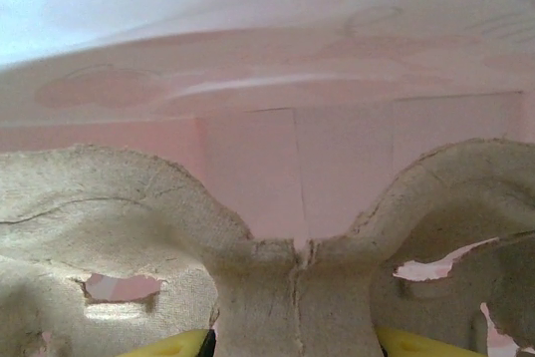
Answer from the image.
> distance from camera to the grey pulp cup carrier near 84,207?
0.078m
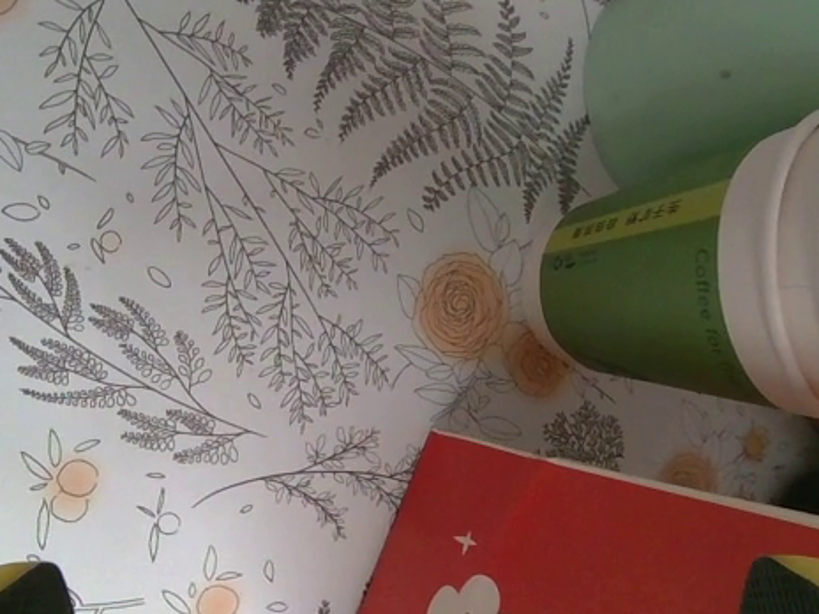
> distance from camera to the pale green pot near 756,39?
0.216m
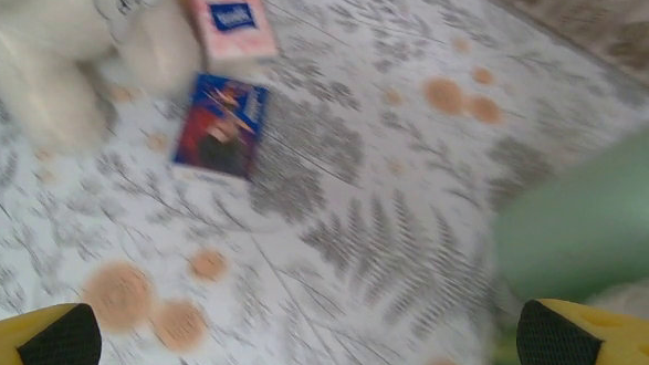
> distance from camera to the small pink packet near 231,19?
0.327m
